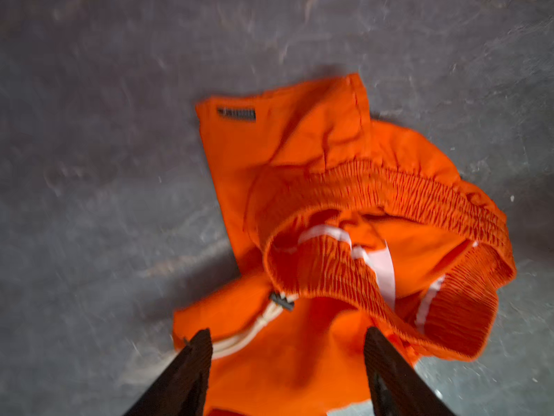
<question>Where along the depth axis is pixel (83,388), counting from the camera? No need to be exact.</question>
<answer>0.23 m.</answer>
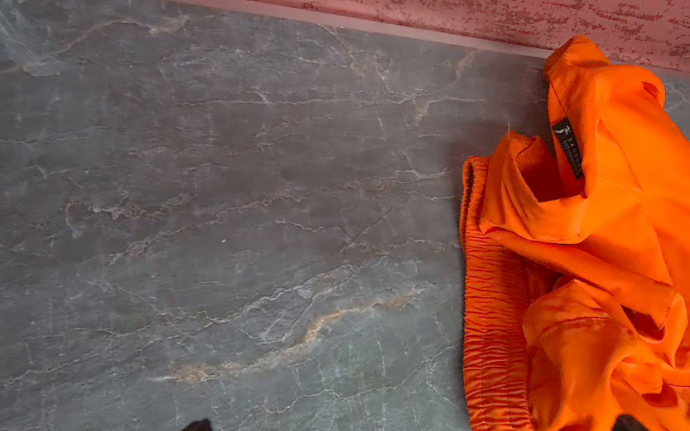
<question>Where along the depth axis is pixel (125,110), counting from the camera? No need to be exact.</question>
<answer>0.35 m.</answer>
